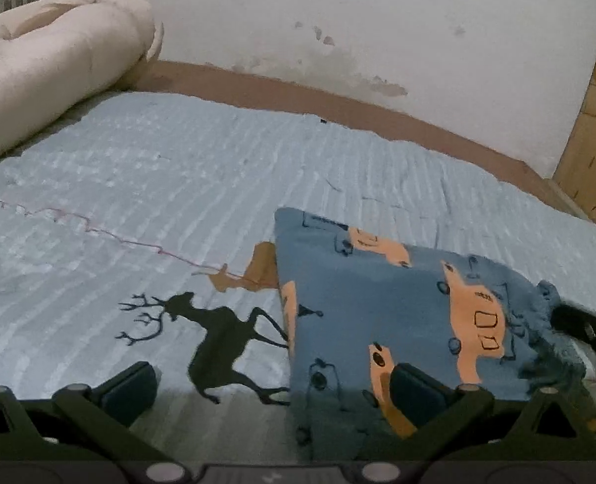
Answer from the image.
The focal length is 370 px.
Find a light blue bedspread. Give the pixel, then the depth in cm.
<122, 192>, 30.1 cm

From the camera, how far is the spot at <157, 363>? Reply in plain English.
Roughly 15.2 cm from the viewpoint.

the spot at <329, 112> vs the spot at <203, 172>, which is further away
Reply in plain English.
Farther: the spot at <329, 112>

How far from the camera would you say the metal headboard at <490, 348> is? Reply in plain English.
I don't see any metal headboard in this image.

